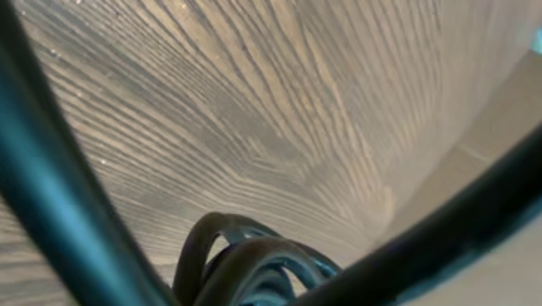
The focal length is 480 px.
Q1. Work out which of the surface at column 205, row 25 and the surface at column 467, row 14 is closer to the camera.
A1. the surface at column 205, row 25

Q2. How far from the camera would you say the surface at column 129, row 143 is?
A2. 21.5 cm

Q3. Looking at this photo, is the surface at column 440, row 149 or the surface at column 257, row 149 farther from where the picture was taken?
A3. the surface at column 440, row 149

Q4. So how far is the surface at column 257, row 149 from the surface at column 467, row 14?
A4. 30.0 cm

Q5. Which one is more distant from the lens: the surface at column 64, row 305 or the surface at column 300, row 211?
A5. the surface at column 300, row 211

